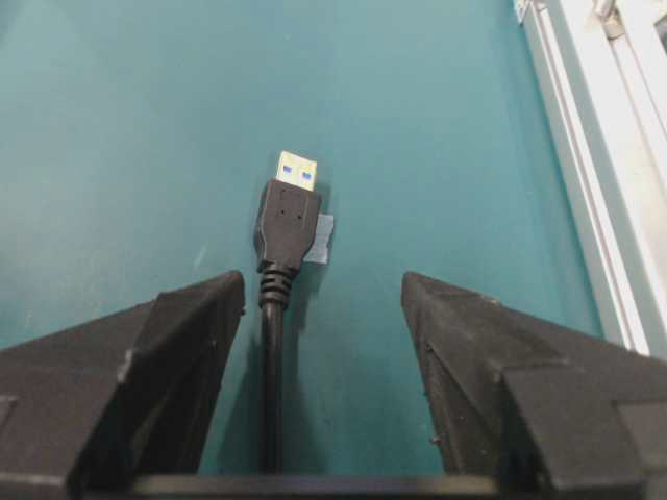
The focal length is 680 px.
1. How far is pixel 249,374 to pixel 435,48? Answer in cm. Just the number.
13.9
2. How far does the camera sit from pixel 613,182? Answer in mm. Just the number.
181
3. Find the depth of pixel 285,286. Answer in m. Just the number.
0.168
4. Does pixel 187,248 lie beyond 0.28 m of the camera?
no
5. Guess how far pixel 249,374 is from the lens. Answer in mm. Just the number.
165
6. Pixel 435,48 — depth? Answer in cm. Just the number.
24.0
